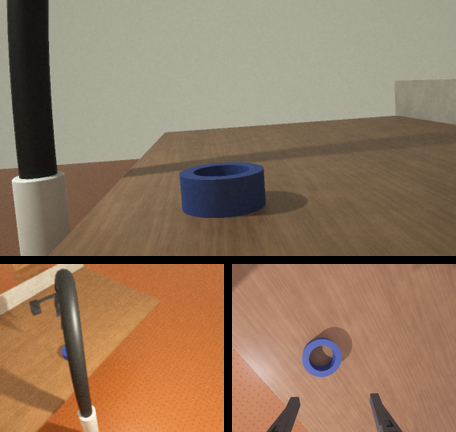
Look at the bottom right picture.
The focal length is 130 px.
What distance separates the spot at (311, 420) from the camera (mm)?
approximately 467 millimeters
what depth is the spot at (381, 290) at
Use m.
approximately 0.445 meters
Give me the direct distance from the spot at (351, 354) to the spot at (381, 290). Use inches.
approximately 9.3 inches
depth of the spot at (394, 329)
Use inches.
approximately 19.1 inches
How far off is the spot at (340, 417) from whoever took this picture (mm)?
approximately 494 millimeters
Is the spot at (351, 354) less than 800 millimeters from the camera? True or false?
true
